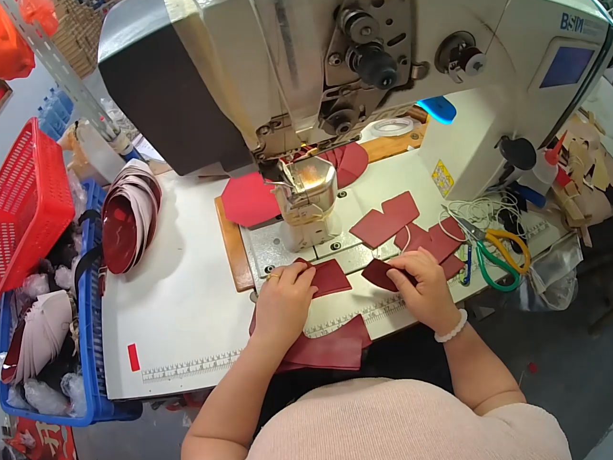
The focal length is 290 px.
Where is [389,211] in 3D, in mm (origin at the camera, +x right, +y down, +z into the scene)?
(143, -32, 492)

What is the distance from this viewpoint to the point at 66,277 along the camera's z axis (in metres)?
0.476

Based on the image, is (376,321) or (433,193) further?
(433,193)

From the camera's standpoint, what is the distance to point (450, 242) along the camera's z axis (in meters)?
0.451

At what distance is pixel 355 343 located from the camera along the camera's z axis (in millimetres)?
402

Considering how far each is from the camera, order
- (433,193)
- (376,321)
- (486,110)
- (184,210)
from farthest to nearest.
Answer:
(184,210), (433,193), (376,321), (486,110)

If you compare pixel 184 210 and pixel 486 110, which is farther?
pixel 184 210

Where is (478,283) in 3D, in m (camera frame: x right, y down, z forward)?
(0.291, 0.087, 0.423)

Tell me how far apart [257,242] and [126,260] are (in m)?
0.271

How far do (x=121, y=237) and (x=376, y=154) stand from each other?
0.565 m

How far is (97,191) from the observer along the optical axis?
1.906 ft

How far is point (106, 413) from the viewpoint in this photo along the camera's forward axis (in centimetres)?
36.5

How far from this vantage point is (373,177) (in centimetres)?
51.5

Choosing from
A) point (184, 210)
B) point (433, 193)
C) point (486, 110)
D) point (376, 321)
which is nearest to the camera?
point (486, 110)

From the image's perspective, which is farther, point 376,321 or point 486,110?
point 376,321

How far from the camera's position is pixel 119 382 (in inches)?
15.86

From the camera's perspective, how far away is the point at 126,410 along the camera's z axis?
1.436 feet

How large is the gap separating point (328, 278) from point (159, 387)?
0.342 meters

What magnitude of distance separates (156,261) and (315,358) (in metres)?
0.362

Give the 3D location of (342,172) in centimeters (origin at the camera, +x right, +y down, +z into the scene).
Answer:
(6.2, -9.5, 48.3)

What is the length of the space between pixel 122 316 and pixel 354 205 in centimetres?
48.4

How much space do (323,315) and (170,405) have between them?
2.837ft

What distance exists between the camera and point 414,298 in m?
0.357
